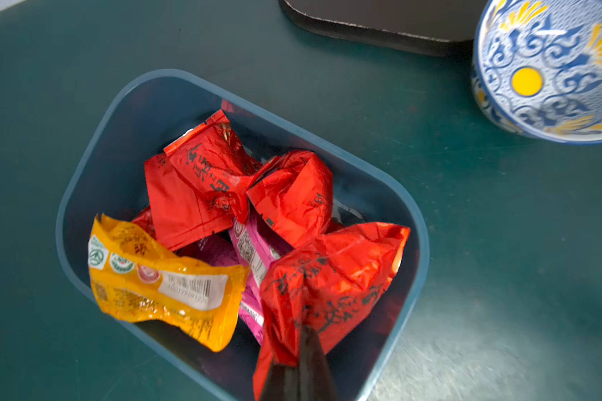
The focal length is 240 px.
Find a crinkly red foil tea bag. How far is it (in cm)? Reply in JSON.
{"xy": [335, 266], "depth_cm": 9.5}
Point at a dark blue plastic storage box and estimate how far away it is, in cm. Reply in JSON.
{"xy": [119, 147], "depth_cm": 18.4}
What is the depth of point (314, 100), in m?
0.22
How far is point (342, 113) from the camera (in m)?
0.21
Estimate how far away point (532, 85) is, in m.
0.19
